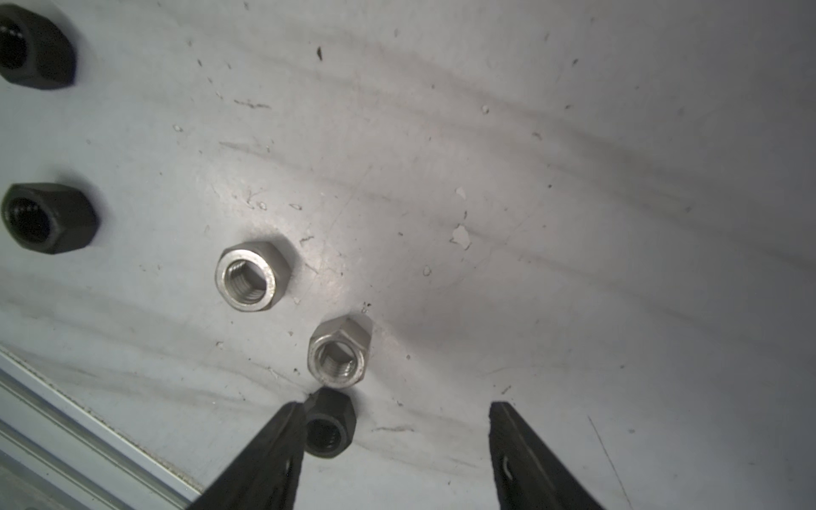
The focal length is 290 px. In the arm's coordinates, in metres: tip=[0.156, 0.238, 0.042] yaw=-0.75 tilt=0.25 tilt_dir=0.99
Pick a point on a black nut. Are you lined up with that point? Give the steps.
Black nut: at (328, 427)
Where the gripper would land: (401, 367)
Gap right in the picture ≈ -0.031 m
Gap up in the picture ≈ -0.024 m
Picture right, in the arm's axes = (cos(yaw), sin(yaw)) = (cos(-0.75), sin(-0.75)) = (0.732, -0.682)
Picture up, in the arm's axes = (-sin(yaw), cos(yaw)) = (0.682, 0.732)
Move = gap right × picture right + gap up × picture up = -0.031 × (0.732, -0.682) + (-0.024) × (0.682, 0.732) = (-0.039, 0.004) m
New position = tip + move = (0.156, 0.238) + (-0.039, 0.004) = (0.117, 0.242) m
Length of the move = √((-0.039)² + 0.004²) = 0.039 m
Lined up (within 0.02 m)? 0.039 ≥ 0.02, so no
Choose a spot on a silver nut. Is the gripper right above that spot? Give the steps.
Silver nut: at (338, 351)
Where the gripper would land: (401, 367)
Gap right in the picture ≈ -0.026 m
Gap up in the picture ≈ 0.007 m
Picture right, in the arm's axes = (cos(yaw), sin(yaw)) = (cos(-0.75), sin(-0.75)) = (0.732, -0.682)
Picture up, in the arm's axes = (-sin(yaw), cos(yaw)) = (0.682, 0.732)
Move = gap right × picture right + gap up × picture up = -0.026 × (0.732, -0.682) + 0.007 × (0.682, 0.732) = (-0.014, 0.023) m
New position = tip + move = (0.156, 0.238) + (-0.014, 0.023) = (0.142, 0.261) m
Length of the move = √((-0.014)² + 0.023²) = 0.027 m
Lined up (within 0.02 m)? 0.027 ≥ 0.02, so no
